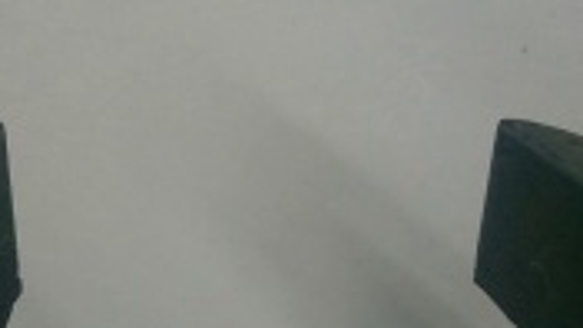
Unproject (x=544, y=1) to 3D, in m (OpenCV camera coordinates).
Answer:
(0.055, -0.036, 0.169)

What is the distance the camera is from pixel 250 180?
0.536ft

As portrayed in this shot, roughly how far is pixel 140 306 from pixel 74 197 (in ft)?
0.114

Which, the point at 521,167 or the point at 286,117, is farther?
the point at 286,117

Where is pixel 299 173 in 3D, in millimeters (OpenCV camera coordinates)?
(1, 2, 162)

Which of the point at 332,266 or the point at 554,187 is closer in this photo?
the point at 554,187

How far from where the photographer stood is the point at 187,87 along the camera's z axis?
0.587ft

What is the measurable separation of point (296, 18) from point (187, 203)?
0.178ft

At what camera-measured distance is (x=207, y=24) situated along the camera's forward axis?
187mm

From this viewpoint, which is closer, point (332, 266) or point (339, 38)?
point (332, 266)

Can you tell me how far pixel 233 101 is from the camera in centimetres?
17.4

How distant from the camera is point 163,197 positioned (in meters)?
0.166

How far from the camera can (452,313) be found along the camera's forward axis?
0.463 ft

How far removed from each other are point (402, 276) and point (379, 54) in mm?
54

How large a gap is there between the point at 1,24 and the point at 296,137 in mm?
100

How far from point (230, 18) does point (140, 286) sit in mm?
73

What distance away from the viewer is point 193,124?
17.4 centimetres

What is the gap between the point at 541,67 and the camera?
0.161 m

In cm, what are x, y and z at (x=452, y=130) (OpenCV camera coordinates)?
(3.3, -0.7, 15.9)

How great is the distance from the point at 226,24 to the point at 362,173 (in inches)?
2.21

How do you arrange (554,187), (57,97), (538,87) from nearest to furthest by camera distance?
(554,187) → (538,87) → (57,97)

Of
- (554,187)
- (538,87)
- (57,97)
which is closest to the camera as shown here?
(554,187)

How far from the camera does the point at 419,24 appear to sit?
173 millimetres
